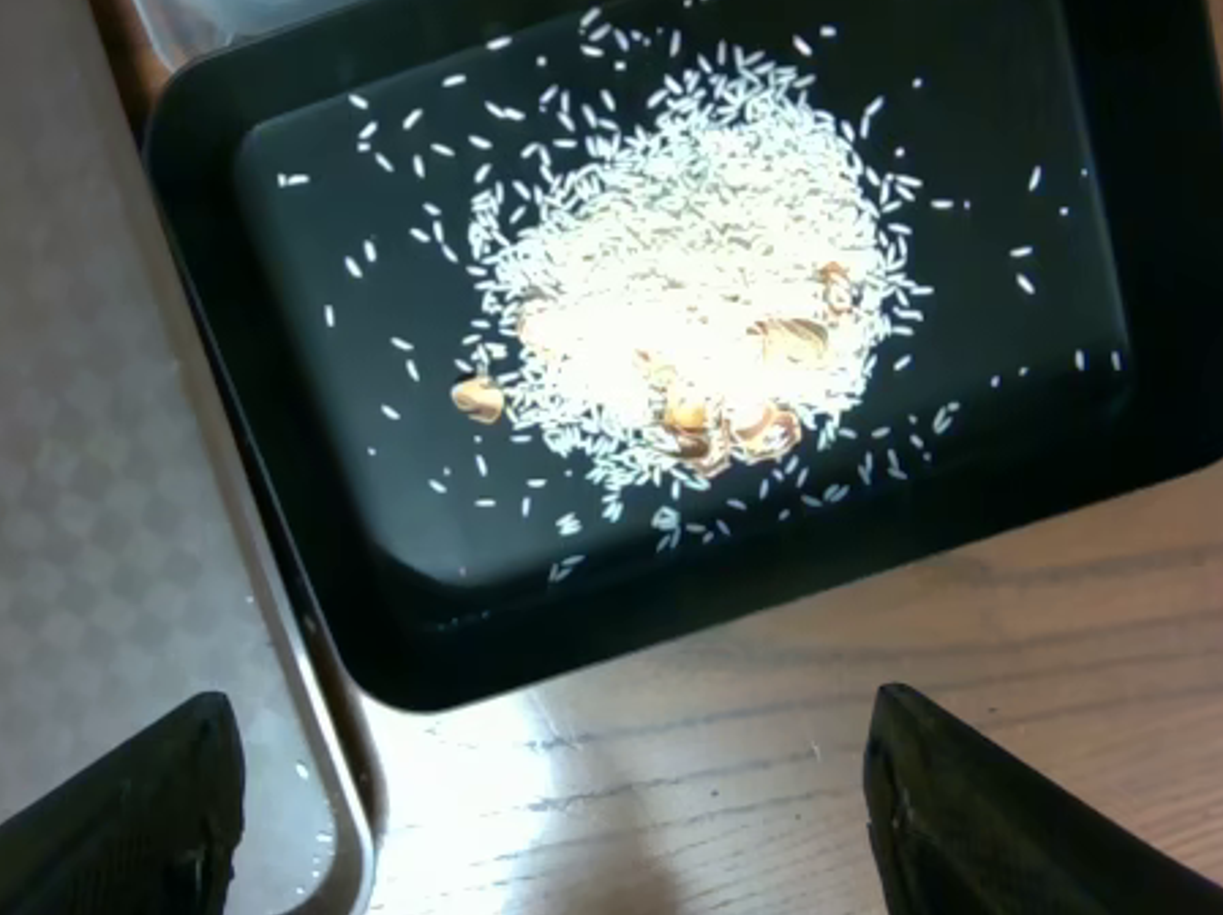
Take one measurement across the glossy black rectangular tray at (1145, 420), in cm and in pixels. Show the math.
Actual size ≈ 27.9 cm
Opposite edges: (227, 411), (1220, 92)
Apparent size = √((1220 - 227)² + (411 - 92)²) = 1043 px
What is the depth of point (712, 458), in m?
0.277
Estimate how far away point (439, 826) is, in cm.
30.8
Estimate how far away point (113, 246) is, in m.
0.265
